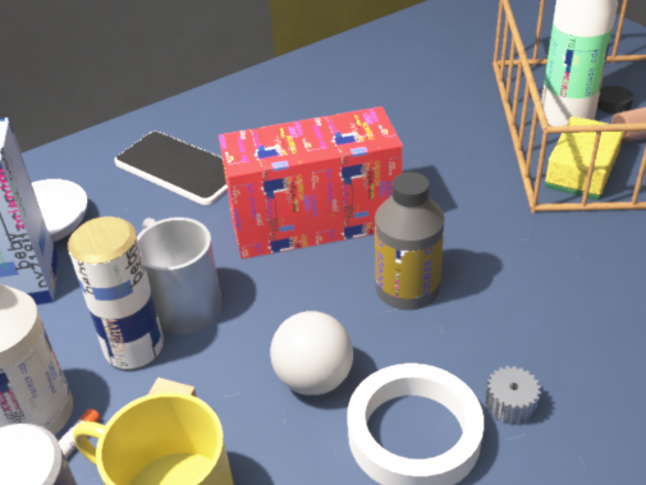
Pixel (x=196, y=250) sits 747 millimetres from the camera.
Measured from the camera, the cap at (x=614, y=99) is 951 millimetres away.
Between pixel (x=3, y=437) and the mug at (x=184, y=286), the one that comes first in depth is pixel (x=3, y=437).
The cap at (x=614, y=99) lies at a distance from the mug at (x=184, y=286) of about 553 millimetres.
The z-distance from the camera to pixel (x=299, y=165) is 743 millimetres.
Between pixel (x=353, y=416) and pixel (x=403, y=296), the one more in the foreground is pixel (x=353, y=416).
